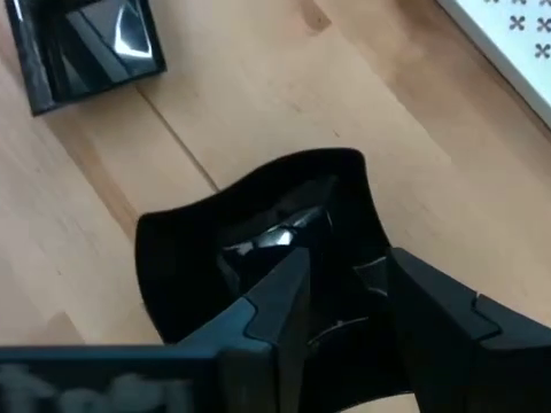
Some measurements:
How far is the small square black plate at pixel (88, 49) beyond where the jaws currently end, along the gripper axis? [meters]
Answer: The small square black plate at pixel (88, 49) is 0.077 meters ahead.
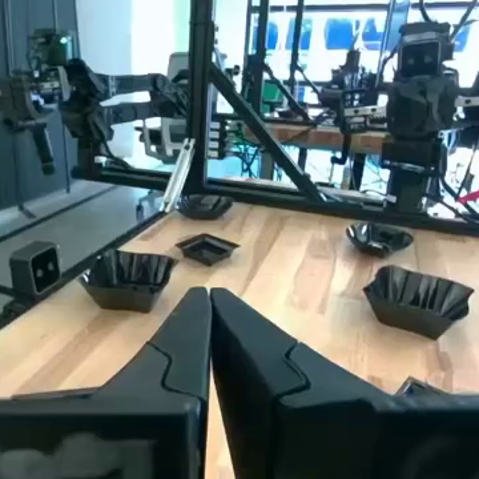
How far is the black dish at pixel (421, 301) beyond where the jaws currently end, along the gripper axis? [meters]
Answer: The black dish at pixel (421, 301) is 0.286 meters ahead.
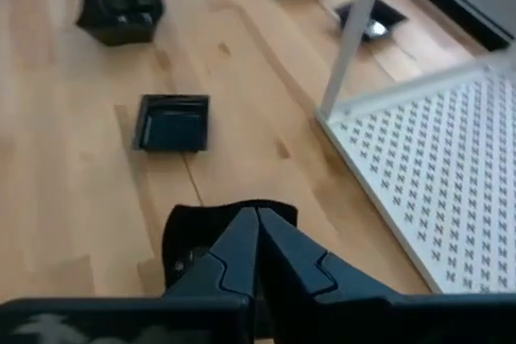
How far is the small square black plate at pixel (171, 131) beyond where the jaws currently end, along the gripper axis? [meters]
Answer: The small square black plate at pixel (171, 131) is 0.193 meters ahead.
